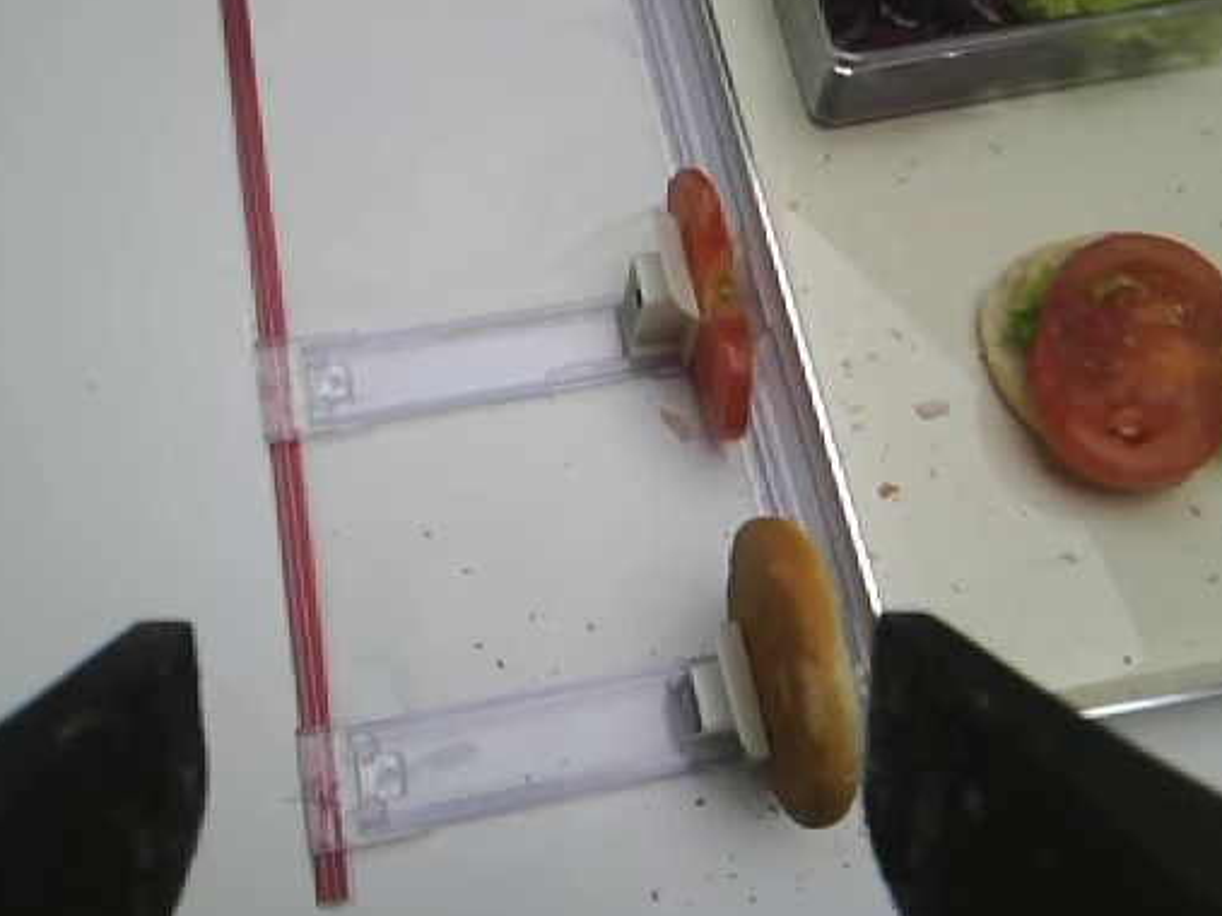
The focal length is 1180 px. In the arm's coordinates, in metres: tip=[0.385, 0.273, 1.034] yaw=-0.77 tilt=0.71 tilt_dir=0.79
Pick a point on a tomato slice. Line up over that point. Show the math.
Tomato slice: at (1129, 362)
Where the gripper would land: (515, 792)
Offset right in the picture ≈ 0.202 m
Offset up in the picture ≈ 0.133 m
Picture right, in the arm's axes = (cos(yaw), sin(yaw)) = (cos(-0.77), sin(-0.77)) = (0.718, -0.696)
Picture up, in the arm's axes = (-sin(yaw), cos(yaw)) = (0.696, 0.718)
Move = offset right × picture right + offset up × picture up = 0.202 × (0.718, -0.696) + 0.133 × (0.696, 0.718) = (0.238, -0.045) m
Goal = tip + move = (0.385, 0.273) + (0.238, -0.045) = (0.623, 0.228) m
Length of the move = √(0.238² + (-0.045)²) = 0.242 m
Lined up to begin with (within 0.02 m)? 0.242 ≥ 0.02, so no
